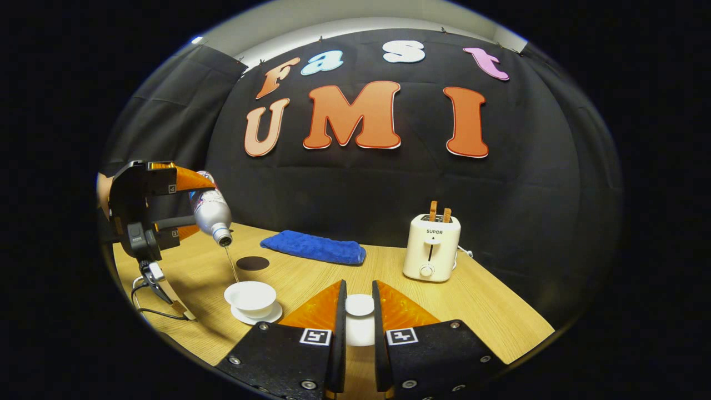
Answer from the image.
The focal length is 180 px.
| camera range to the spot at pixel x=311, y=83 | 55.2 cm |
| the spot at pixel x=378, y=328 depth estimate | 7.7 cm |
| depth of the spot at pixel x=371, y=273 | 41.5 cm |
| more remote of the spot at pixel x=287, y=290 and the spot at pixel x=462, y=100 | the spot at pixel x=462, y=100 |
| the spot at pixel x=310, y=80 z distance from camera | 55.3 cm |
